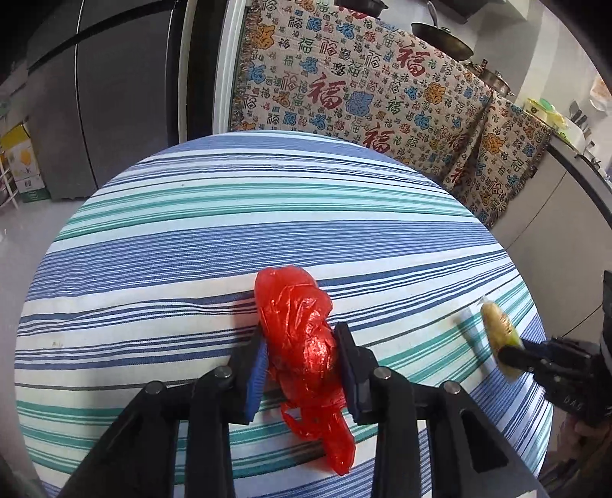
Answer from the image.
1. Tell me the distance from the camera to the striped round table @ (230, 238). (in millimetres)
183 mm
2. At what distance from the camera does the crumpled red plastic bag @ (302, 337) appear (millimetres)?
99 mm
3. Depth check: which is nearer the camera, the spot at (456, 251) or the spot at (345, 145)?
the spot at (456, 251)
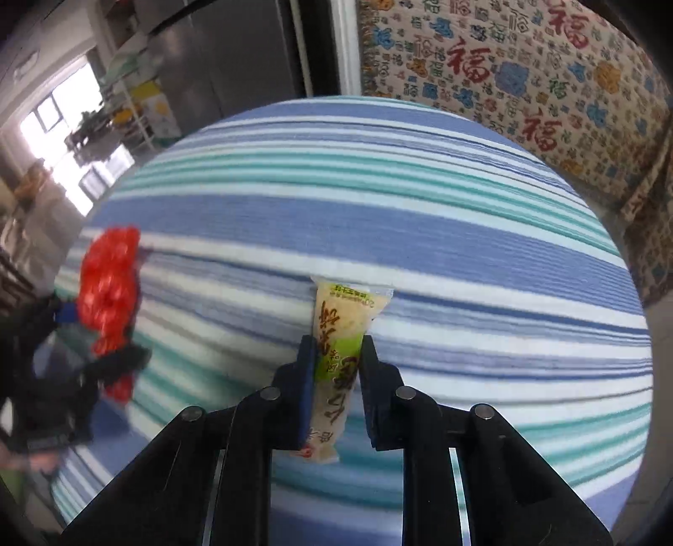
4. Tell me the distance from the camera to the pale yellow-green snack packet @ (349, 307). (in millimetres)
123 mm
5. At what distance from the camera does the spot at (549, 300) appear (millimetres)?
136 mm
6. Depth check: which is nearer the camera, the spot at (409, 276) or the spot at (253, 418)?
the spot at (253, 418)
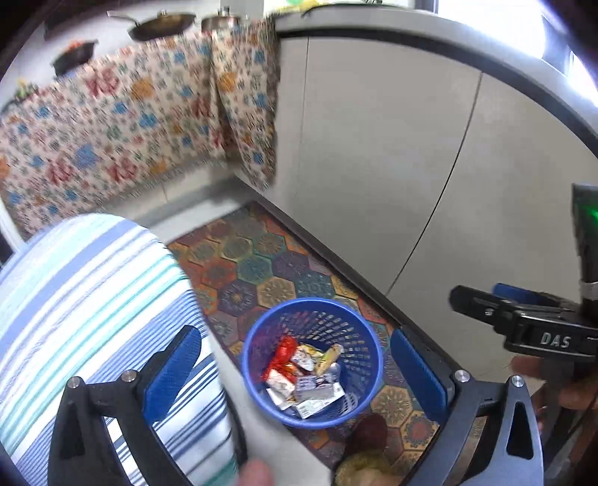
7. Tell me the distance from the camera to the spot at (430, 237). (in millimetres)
442 mm
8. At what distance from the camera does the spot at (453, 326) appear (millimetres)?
481 mm
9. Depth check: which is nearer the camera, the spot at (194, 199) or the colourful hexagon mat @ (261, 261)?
the colourful hexagon mat @ (261, 261)
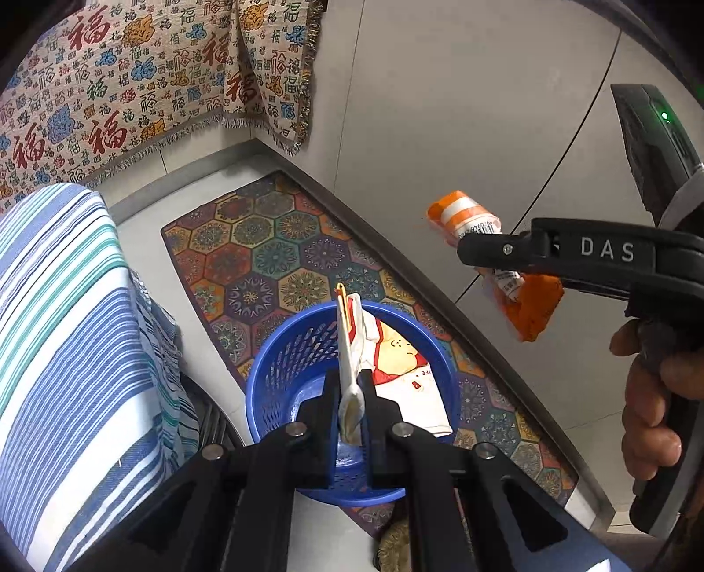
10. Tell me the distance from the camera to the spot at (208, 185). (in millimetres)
798 mm
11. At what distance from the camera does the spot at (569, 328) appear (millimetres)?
339 mm
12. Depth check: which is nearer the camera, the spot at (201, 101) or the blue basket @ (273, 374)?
the blue basket @ (273, 374)
